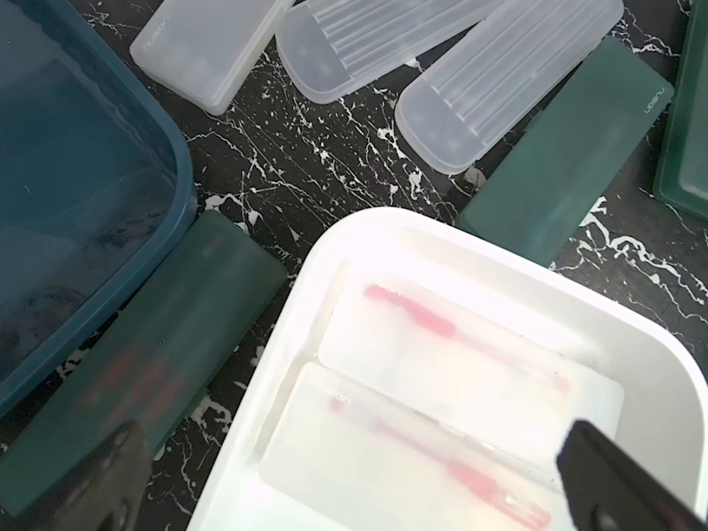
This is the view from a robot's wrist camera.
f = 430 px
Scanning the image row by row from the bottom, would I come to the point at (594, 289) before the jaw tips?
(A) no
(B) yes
(A) no
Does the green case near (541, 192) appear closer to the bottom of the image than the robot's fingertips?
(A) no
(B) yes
(A) no
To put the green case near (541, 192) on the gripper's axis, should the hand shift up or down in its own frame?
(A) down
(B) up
(A) down
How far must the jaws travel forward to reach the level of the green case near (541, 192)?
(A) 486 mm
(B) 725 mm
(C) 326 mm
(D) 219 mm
(D) 219 mm
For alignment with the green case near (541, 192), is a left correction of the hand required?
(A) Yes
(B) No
(B) No
